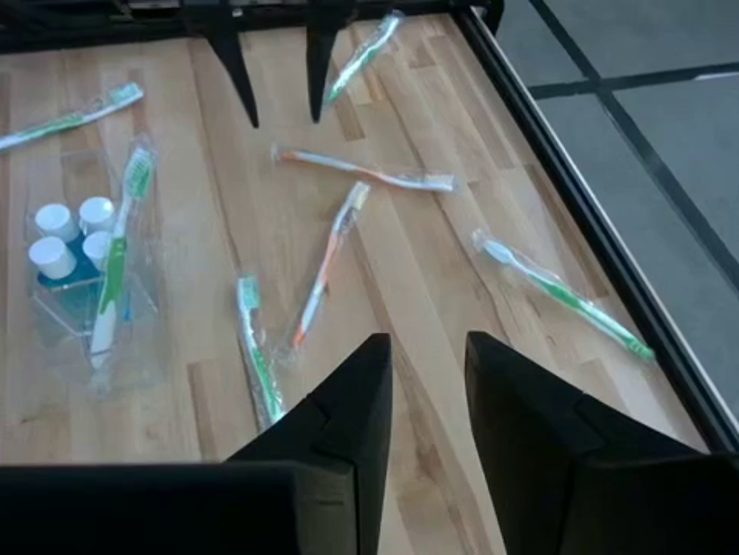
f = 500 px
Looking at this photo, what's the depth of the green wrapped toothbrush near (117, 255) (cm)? ~35.3 cm
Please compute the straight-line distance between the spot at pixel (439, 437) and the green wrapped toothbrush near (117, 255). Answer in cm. ~27.7 cm
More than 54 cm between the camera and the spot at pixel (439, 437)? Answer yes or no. no
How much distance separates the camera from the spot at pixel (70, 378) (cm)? ~40.1 cm
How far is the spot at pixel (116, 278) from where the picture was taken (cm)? ~35.8 cm
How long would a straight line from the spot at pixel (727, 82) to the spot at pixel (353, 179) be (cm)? ~226.7 cm
